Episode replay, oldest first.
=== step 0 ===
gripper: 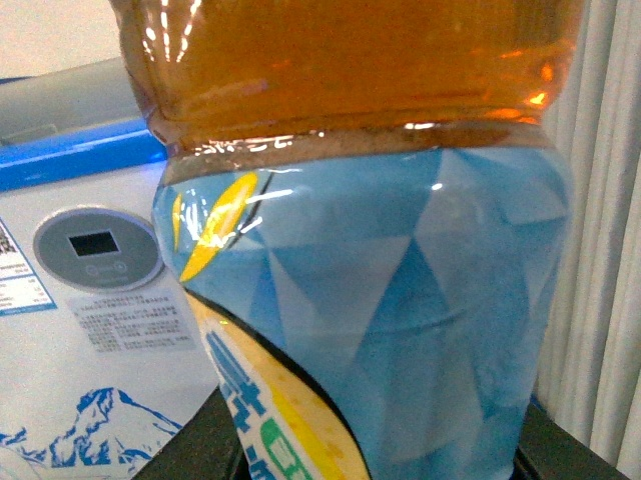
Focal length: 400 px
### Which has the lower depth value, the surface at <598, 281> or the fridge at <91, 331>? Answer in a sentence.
The surface at <598, 281> and the fridge at <91, 331> differ in depth, and the closer of them is the fridge at <91, 331>.

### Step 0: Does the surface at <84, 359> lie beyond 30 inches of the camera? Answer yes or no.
no

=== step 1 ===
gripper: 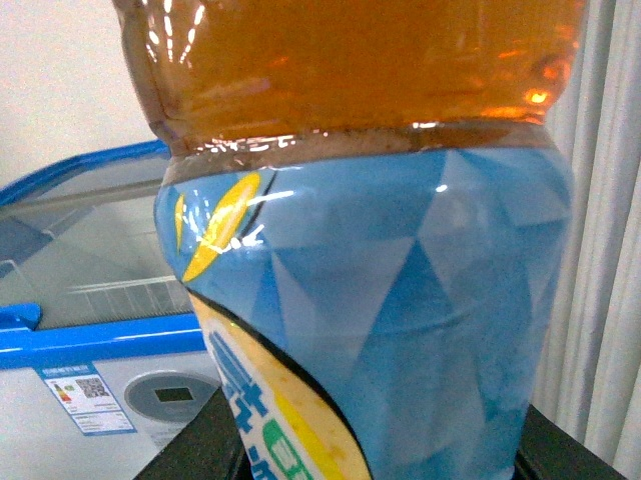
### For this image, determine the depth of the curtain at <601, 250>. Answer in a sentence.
In camera coordinates, the curtain at <601, 250> has a depth of 15.5 inches.

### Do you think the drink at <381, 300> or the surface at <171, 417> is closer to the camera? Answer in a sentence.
Of the drink at <381, 300> and the surface at <171, 417>, the camera is closer to the drink at <381, 300>.

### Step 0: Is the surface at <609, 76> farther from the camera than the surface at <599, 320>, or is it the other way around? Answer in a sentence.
Of the surface at <609, 76> and the surface at <599, 320>, the more remote from the camera is the surface at <599, 320>.

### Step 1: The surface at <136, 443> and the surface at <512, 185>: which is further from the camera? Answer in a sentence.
Comparing the surface at <136, 443> with the surface at <512, 185>, the object at greater depth is the surface at <136, 443>.

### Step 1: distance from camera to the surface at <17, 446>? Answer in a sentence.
The range from the camera to the surface at <17, 446> is 17.9 inches.

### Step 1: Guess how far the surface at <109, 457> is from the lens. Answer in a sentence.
The z-distance from the camera to the surface at <109, 457> is 18.1 inches.

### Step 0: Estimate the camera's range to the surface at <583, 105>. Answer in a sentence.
Measured from the camera, the surface at <583, 105> is 16.2 inches away.

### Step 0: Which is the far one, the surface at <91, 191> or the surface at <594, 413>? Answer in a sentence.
Between the surface at <91, 191> and the surface at <594, 413>, the object deeper in the scene is the surface at <594, 413>.

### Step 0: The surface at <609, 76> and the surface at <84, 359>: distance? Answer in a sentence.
The real-world distance between the surface at <609, 76> and the surface at <84, 359> is approximately 21.1 inches.

